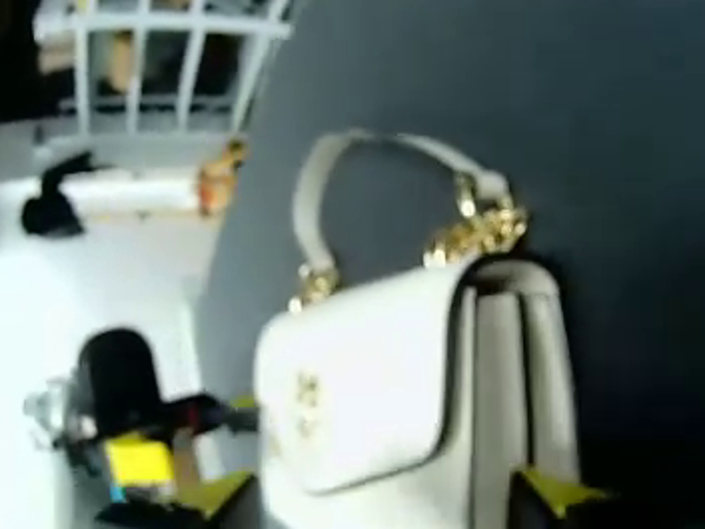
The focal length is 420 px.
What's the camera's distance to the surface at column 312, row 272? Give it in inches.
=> 11.2 inches
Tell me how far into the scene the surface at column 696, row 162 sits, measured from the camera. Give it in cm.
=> 8.5 centimetres
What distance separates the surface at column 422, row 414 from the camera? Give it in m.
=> 0.109 metres
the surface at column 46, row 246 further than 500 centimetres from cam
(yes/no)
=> no
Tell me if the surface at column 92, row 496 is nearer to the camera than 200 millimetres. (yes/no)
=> no
